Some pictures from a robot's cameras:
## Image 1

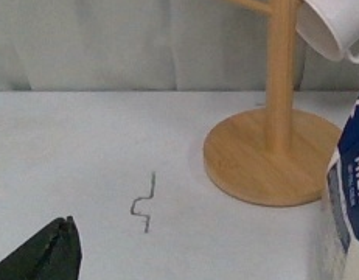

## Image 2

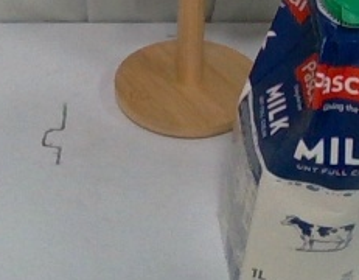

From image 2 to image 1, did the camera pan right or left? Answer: left
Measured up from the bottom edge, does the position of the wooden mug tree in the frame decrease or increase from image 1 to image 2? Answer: increase
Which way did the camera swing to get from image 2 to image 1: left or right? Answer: left
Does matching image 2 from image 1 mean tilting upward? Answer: no
